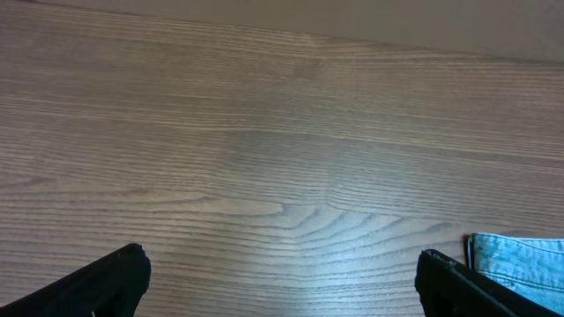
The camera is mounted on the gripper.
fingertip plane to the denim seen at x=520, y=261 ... 14.9 centimeters
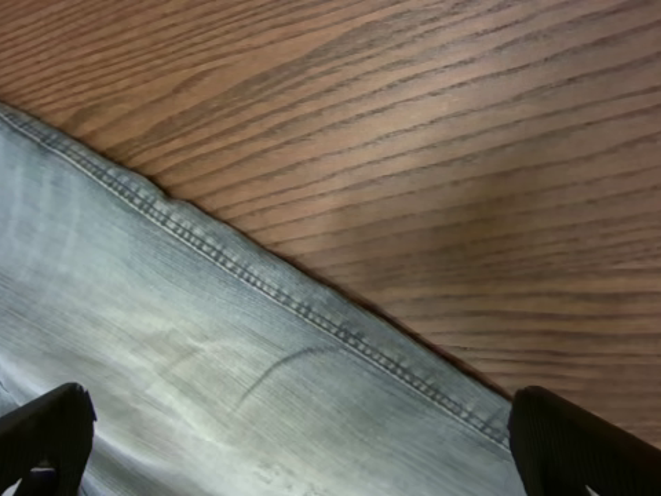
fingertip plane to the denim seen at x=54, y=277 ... 17.4 centimeters
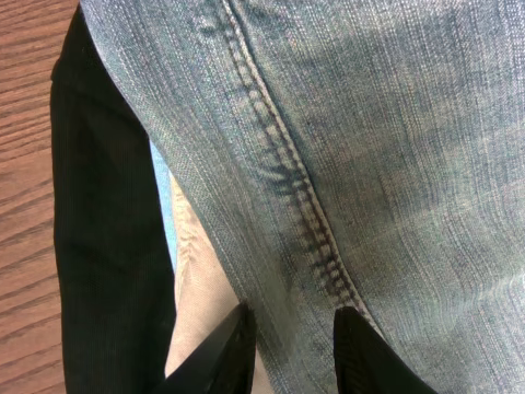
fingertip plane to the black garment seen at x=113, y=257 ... 5.5 centimeters
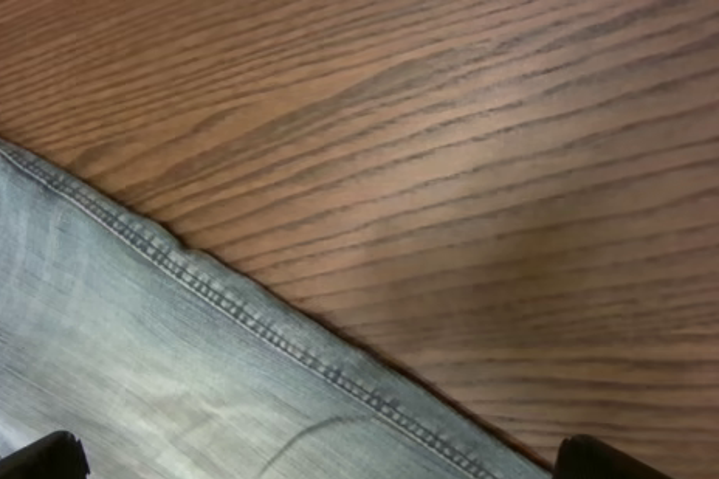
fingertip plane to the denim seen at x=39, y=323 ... 17.7 centimeters
